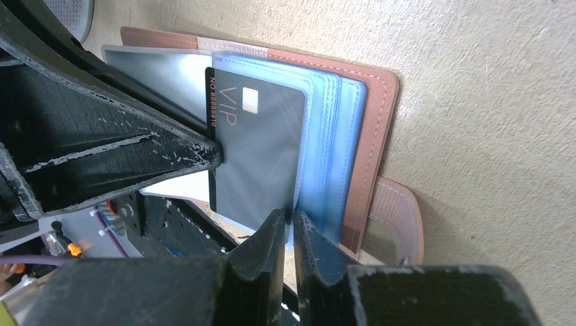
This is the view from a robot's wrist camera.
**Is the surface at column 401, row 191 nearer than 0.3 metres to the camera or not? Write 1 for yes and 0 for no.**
1

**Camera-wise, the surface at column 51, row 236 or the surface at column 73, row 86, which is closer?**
surface at column 73, row 86

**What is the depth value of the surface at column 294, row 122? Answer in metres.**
0.126

